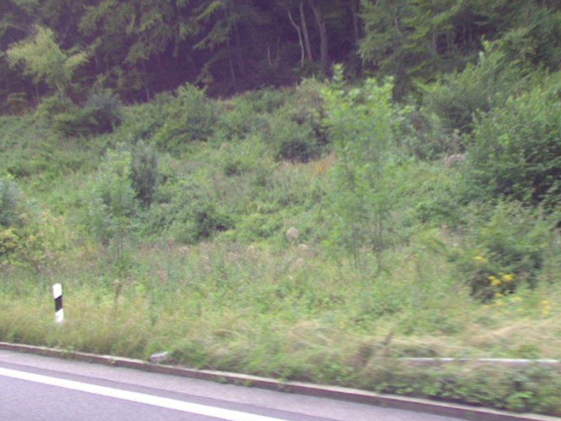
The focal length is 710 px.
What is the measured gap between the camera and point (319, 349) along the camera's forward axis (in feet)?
26.8

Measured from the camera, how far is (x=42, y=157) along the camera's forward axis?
5829 cm

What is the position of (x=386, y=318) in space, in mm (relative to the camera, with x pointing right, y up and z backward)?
(1765, -1742, -11600)

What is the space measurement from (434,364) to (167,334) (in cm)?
463

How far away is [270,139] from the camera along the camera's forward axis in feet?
180

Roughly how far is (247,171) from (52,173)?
915 inches

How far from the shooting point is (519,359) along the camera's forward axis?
6668 millimetres

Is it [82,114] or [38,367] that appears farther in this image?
[82,114]

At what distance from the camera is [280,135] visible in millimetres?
49199

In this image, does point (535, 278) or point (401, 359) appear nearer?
point (401, 359)

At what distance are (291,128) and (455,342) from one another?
46.6 metres

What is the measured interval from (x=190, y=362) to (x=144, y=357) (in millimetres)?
1021

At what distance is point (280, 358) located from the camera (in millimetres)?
8437

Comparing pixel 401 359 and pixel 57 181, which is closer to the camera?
pixel 401 359

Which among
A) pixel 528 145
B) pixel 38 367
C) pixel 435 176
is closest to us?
pixel 38 367

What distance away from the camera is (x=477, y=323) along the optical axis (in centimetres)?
849

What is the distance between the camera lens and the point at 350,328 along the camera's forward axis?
388 inches

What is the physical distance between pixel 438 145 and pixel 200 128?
3105 cm

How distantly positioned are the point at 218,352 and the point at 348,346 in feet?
6.52

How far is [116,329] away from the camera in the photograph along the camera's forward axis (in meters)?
10.9

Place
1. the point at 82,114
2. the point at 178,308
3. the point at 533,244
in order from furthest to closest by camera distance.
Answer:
the point at 82,114 → the point at 178,308 → the point at 533,244

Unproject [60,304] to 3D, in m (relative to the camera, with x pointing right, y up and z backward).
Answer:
(-4.54, -1.89, -14.56)

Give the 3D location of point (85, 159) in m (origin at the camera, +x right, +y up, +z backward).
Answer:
(-17.26, 4.37, -63.27)
